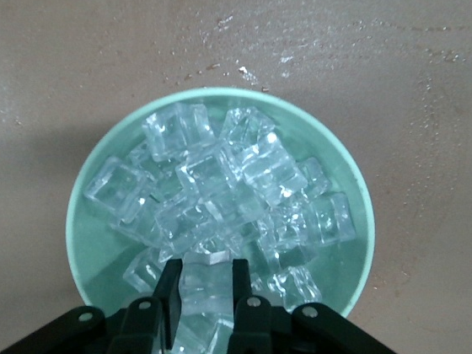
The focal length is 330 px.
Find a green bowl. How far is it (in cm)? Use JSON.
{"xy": [100, 254], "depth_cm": 15.2}
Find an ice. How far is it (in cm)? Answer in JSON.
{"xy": [270, 170], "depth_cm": 14.6}
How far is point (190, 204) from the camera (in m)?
0.154
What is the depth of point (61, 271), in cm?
20.3
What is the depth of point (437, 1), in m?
0.175
